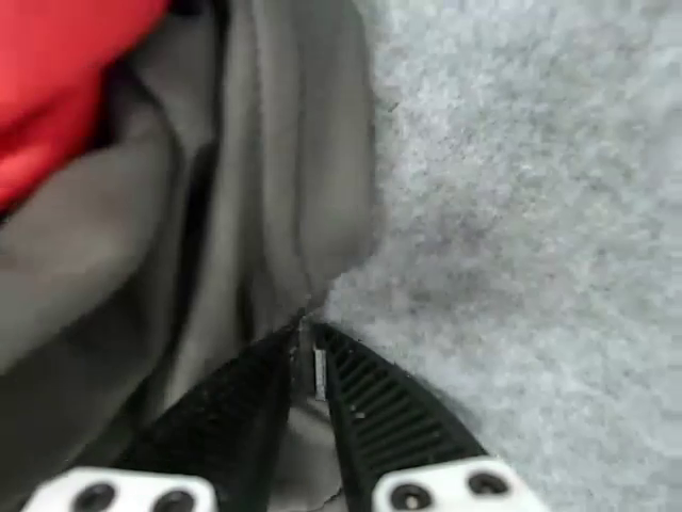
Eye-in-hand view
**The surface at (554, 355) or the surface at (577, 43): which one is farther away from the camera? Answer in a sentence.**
Ranking the surface at (554, 355) and the surface at (577, 43) by depth, the farther comes out as the surface at (554, 355).

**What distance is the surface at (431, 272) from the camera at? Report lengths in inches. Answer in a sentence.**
Measured from the camera, the surface at (431, 272) is 4.9 inches away.

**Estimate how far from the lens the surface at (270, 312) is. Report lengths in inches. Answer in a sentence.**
By my estimate, the surface at (270, 312) is 5.0 inches from the camera.

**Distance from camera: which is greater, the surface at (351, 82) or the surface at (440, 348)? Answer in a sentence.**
Measured from the camera, the farther of the surface at (351, 82) and the surface at (440, 348) is the surface at (440, 348).

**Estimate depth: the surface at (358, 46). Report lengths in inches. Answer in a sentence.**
The distance from the camera to the surface at (358, 46) is 4.0 inches.

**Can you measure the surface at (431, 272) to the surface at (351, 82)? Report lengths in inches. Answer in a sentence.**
The segment joining the surface at (431, 272) and the surface at (351, 82) has a length of 2.0 inches.

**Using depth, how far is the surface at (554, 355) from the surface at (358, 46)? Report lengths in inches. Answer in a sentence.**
In the real scene, the surface at (554, 355) and the surface at (358, 46) are separated by 3.8 inches, point to point.

